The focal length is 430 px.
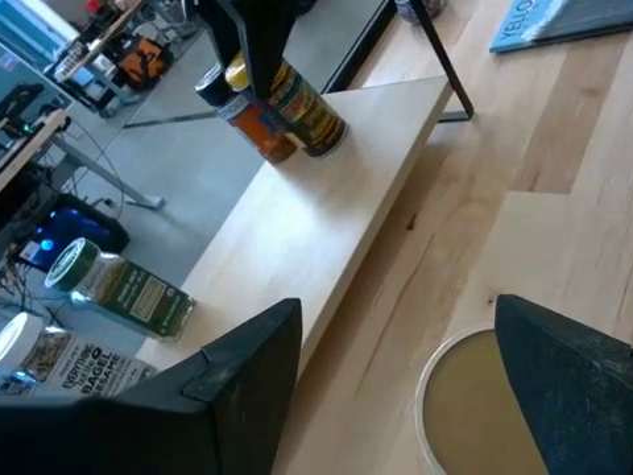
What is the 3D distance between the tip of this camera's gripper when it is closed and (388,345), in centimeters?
20.9

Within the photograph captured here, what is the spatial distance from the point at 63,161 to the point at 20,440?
3601 millimetres

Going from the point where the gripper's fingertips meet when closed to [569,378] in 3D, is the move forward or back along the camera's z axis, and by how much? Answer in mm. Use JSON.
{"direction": "back", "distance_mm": 38}

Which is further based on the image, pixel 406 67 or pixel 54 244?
pixel 54 244

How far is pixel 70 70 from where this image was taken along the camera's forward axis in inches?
211.49

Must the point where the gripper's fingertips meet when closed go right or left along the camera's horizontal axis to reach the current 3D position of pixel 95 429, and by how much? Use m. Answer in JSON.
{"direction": "left", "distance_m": 0.039}

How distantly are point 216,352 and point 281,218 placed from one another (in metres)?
0.325

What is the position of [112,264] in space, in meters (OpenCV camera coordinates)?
(-0.160, 0.021, 0.352)

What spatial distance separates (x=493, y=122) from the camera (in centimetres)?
36.4

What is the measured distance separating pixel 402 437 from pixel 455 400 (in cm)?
13.6

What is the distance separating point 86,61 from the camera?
5.393 meters

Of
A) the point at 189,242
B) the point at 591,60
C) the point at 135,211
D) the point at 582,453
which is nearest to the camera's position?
the point at 582,453

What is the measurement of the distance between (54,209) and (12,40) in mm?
3077

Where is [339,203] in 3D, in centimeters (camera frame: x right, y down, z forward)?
(2.0, -2.8, 35.7)

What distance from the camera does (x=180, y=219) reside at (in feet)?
9.869

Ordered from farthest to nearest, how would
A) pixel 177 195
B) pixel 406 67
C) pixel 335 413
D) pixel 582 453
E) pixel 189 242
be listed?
1. pixel 177 195
2. pixel 189 242
3. pixel 406 67
4. pixel 335 413
5. pixel 582 453

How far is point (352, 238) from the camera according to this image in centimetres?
32.3

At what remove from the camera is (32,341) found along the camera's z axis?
12.79 inches

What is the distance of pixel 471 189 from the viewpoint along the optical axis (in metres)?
0.338

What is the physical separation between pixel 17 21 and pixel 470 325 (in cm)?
610.8

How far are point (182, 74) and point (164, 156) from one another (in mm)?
1741

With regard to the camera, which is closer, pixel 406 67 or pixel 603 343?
pixel 603 343

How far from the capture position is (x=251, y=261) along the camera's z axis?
1.273 ft

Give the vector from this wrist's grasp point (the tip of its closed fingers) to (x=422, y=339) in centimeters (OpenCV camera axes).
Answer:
(5.4, 5.1, 18.2)

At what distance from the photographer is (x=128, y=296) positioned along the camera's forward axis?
14.22 inches

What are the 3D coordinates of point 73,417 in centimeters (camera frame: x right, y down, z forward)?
(-2.0, 1.5, 3.7)

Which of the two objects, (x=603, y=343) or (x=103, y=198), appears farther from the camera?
(x=103, y=198)
